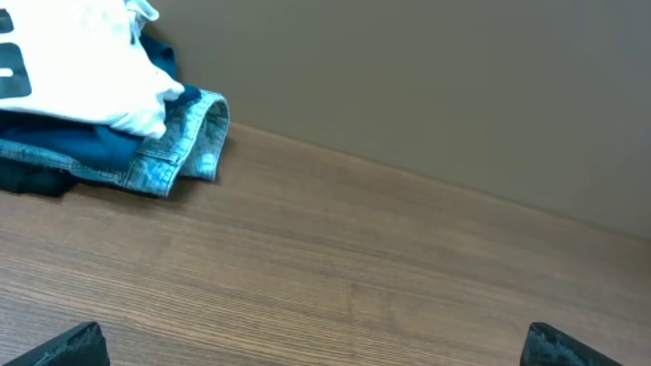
Prompt: Need the closer of the surface at (245, 33) and the surface at (110, 336) to the camera.
A) the surface at (110, 336)
B) the surface at (245, 33)
Response: A)

Prompt: Looking at this photo, what's the depth of the surface at (320, 52)?
A) 346 millimetres
B) 551 millimetres
Response: B)

Prompt: How much extra depth does the surface at (191, 3) have over the surface at (61, 119)?
A) 96 millimetres
B) 170 millimetres
Response: B)

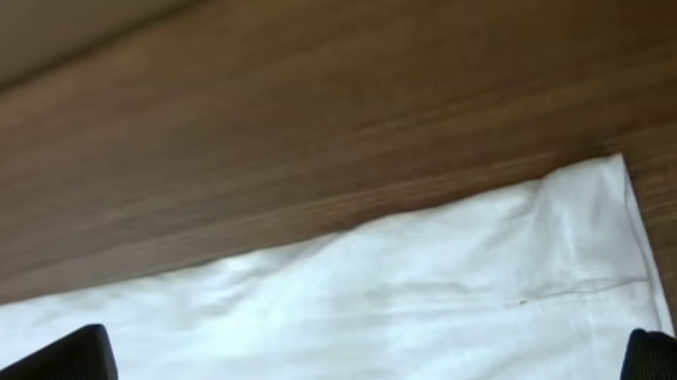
Prompt: Need the closer of the surface at (415, 2) and the surface at (76, 323) to the camera.
A) the surface at (415, 2)
B) the surface at (76, 323)
Response: A)

Prompt: Looking at this photo, what's the depth of the surface at (640, 5)?
A) 411 millimetres
B) 205 millimetres
C) 102 millimetres
D) 51 millimetres
Response: B)

Prompt: How much extra depth does the surface at (71, 318) have over the surface at (494, 244)?
A) 148 millimetres
B) 94 millimetres
C) 59 millimetres
D) 37 millimetres
Response: C)

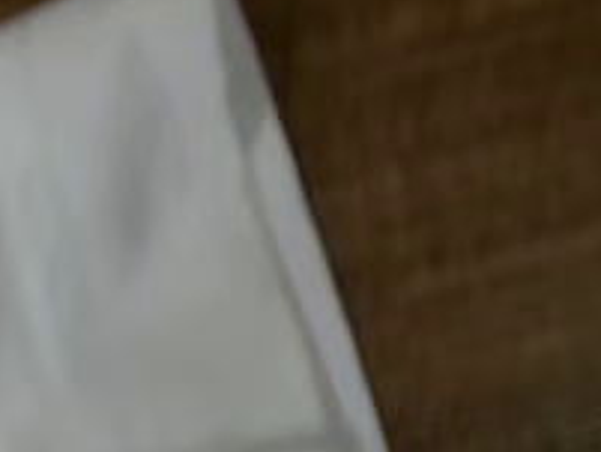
Prompt: Looking at this photo, what's the depth of the surface at (518, 151)?
A) 163 millimetres
B) 107 millimetres
Response: B)

